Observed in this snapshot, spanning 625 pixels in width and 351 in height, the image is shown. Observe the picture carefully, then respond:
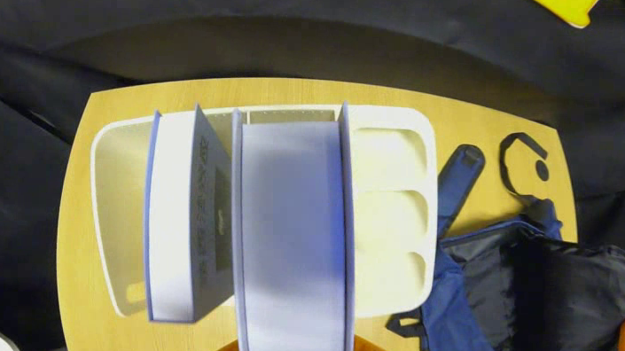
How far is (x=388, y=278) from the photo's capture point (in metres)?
0.240

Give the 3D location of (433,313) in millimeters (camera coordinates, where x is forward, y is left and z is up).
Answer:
(344, -187, -225)

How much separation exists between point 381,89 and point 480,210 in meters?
0.294

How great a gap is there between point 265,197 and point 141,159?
25.6 cm

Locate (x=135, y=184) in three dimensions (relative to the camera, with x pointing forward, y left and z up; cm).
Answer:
(27.3, 20.0, -0.5)

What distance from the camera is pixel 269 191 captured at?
4.01 inches

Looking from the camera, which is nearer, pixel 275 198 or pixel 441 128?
pixel 275 198

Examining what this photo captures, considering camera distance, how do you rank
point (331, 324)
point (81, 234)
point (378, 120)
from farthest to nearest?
point (81, 234), point (378, 120), point (331, 324)

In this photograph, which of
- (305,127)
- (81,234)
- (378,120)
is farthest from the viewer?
(81,234)

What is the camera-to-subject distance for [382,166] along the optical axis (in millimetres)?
245

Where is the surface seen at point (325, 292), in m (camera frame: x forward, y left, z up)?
(0.091, -0.005, -0.047)

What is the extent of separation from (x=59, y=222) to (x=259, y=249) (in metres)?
0.464

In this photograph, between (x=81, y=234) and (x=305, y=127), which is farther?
(x=81, y=234)

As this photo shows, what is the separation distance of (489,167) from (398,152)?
33.1 centimetres

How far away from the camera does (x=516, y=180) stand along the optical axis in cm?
45.5

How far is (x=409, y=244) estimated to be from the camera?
0.241 m

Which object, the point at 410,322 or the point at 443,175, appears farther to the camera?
the point at 443,175

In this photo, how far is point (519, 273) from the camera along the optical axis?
366 mm

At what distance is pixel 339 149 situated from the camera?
0.360 feet

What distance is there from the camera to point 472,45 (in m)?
0.339

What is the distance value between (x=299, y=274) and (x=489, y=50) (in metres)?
0.465

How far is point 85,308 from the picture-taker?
0.285 metres

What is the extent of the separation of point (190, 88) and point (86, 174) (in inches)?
9.43
